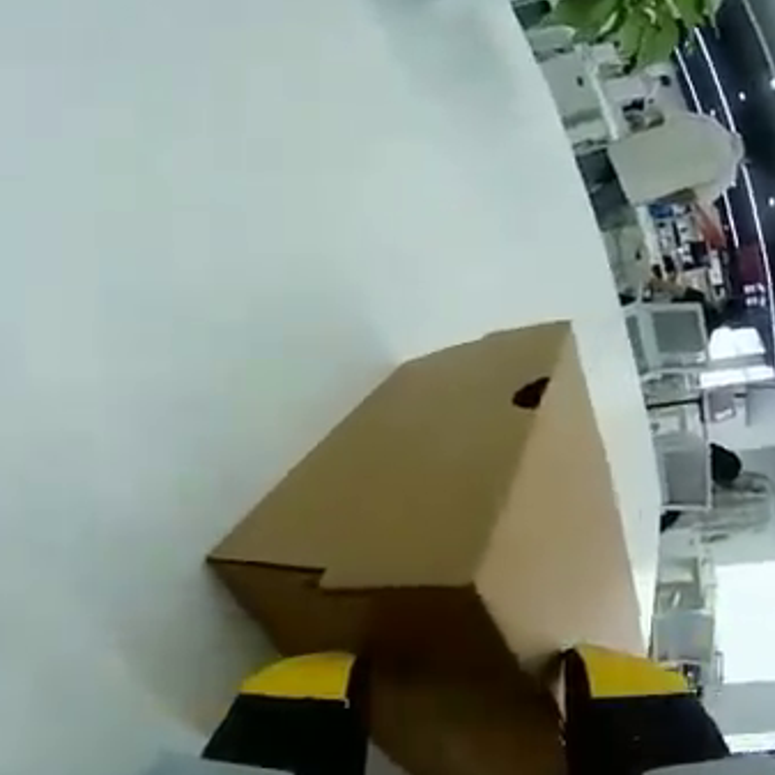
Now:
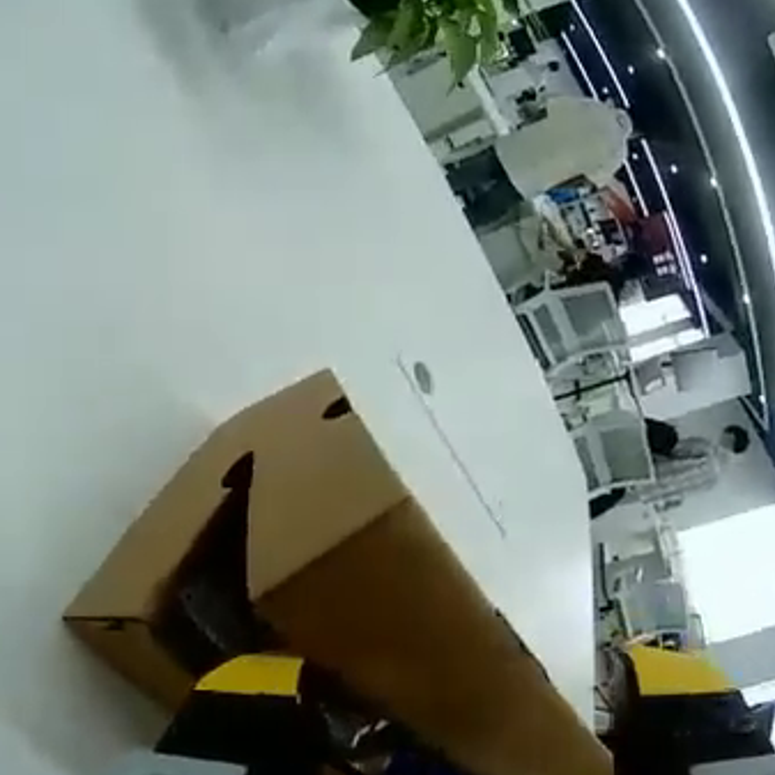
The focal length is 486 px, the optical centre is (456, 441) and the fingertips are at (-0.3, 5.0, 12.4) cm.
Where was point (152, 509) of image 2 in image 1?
[324, 446]
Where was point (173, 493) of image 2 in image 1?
[347, 432]
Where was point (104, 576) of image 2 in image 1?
[258, 516]
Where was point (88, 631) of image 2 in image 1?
[231, 573]
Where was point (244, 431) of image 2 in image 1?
[438, 375]
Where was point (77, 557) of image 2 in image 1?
[238, 483]
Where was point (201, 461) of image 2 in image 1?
[381, 401]
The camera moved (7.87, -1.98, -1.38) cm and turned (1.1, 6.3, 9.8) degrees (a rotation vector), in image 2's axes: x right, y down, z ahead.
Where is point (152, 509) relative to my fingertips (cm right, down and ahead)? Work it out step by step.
Same point in image 1: (324, 446)
Lens distortion: too large to triangulate
Estimated depth ≈ 19.6 cm
Right of the camera ≈ -14.4 cm
Down from the camera ≈ 3.2 cm
Offset = (right, down, depth) - fingertips = (-14.4, 3.2, 19.6) - (-0.3, 5.0, 12.4) = (-14.1, -1.8, 7.2) cm
Would the fingertips close on that exact spot? no
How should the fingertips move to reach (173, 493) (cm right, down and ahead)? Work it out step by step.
Same point in image 1: (347, 432)
Lens distortion: too large to triangulate
Estimated depth ≈ 19.8 cm
Right of the camera ≈ -13.2 cm
Down from the camera ≈ 2.4 cm
Offset = (right, down, depth) - fingertips = (-13.2, 2.4, 19.8) - (-0.3, 5.0, 12.4) = (-12.9, -2.6, 7.4) cm
Would the fingertips close on that exact spot? no
